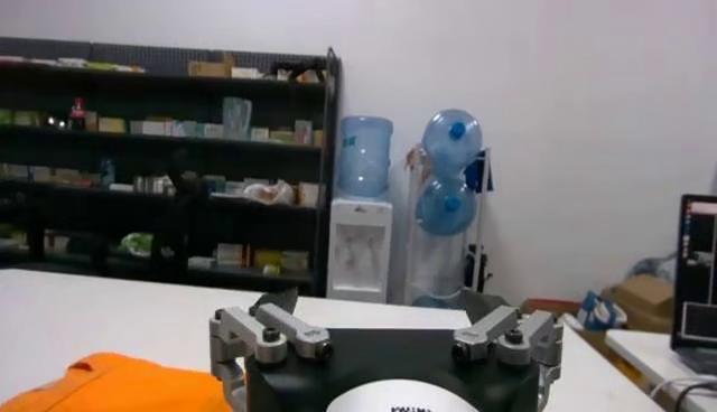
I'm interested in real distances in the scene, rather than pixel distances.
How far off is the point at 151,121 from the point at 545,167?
7.222 feet

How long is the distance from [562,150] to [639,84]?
1.730ft

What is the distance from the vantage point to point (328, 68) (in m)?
1.806

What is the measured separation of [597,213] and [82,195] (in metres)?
2.991

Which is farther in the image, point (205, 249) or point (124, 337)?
point (205, 249)

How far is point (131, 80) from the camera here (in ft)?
6.457

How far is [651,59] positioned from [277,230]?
89.17 inches

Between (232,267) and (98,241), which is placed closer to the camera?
(98,241)

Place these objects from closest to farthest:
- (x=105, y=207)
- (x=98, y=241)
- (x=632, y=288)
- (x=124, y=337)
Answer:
(x=124, y=337) < (x=98, y=241) < (x=632, y=288) < (x=105, y=207)

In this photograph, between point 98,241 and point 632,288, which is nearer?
point 98,241

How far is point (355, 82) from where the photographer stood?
2.069 meters

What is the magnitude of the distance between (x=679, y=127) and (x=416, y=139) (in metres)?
1.451

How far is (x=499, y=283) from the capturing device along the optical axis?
7.098 ft

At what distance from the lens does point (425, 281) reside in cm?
216.8

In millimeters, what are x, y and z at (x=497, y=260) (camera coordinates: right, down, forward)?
(794, 310, 2148)

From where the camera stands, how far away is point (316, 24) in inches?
80.30

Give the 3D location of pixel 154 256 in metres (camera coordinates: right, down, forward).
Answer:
(-0.860, 0.204, 1.502)

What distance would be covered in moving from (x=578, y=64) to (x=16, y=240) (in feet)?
11.048

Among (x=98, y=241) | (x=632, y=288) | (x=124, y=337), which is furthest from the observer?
(x=632, y=288)

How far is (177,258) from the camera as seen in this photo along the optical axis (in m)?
1.531

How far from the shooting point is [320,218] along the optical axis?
79.89 inches

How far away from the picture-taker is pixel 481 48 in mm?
2011

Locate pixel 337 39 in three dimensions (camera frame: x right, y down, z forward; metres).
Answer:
(-0.139, -0.937, 2.044)
